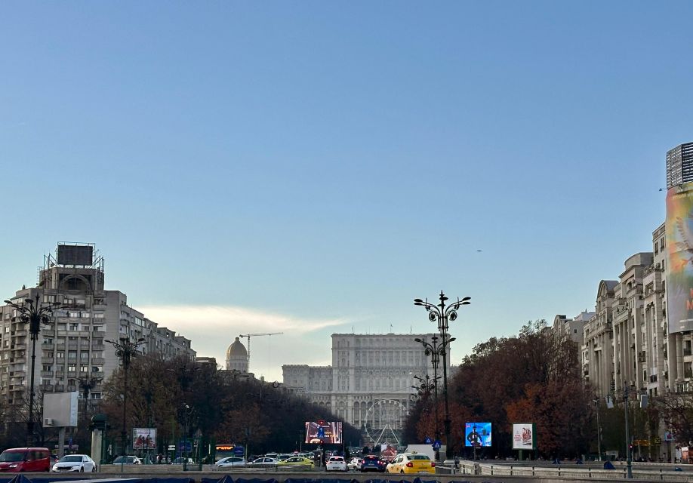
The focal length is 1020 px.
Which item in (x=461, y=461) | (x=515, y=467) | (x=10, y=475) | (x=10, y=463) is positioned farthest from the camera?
(x=461, y=461)

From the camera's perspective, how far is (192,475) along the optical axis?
28.0 m

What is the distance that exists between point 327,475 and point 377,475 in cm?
166

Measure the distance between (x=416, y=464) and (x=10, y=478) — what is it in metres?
34.1

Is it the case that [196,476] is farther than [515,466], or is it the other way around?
[515,466]

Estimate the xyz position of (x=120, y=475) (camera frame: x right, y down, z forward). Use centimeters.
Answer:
(-640, 663, 2889)

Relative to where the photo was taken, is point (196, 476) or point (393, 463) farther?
point (393, 463)

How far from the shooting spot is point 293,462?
6988 centimetres

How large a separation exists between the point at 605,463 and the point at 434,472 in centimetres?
1233

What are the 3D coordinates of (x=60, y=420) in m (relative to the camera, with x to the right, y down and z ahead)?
(-15.50, 9.70, 55.25)

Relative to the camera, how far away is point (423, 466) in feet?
183

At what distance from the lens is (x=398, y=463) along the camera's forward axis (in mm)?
58812

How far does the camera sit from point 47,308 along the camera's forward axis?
59.6m

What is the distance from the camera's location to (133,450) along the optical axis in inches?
3044

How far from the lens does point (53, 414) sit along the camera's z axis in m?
55.6

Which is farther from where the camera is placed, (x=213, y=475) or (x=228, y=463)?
(x=228, y=463)

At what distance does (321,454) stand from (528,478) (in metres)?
53.0

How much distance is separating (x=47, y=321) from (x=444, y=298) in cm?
2526

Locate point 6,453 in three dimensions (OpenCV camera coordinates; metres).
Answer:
(-15.65, 9.78, 47.00)

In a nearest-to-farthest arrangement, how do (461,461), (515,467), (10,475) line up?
(10,475)
(515,467)
(461,461)

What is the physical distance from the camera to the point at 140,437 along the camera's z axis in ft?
238

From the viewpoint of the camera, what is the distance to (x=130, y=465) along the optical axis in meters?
61.0

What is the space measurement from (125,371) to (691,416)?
42.1m
